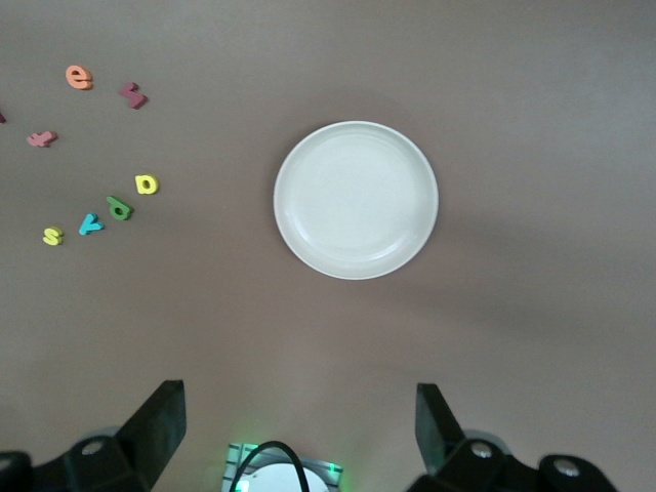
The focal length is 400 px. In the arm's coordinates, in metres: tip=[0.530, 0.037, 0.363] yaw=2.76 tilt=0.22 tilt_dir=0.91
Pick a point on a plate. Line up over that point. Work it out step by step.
Plate: pixel (356, 190)
Where the gripper would land: (336, 202)
Gap right in the image ≈ 0.024 m
Gap up in the image ≈ 0.016 m
Image right, in the arm's axes = (cos(yaw), sin(yaw)) = (cos(2.76), sin(2.76)) = (-0.928, 0.372)
Image up, in the arm's axes = (-sin(yaw), cos(yaw)) = (-0.372, -0.928)
Move = gap right × image right + gap up × image up = 0.024 × (-0.928, 0.372) + 0.016 × (-0.372, -0.928) = (-0.028, -0.006) m
Target = tip + move = (0.530, 0.037) + (-0.028, -0.006) = (0.502, 0.031) m
Length of the move = √((-0.028)² + (-0.006)²) = 0.029 m
Lined up before moving (within 0.02 m)? 0.029 ≥ 0.02, so no
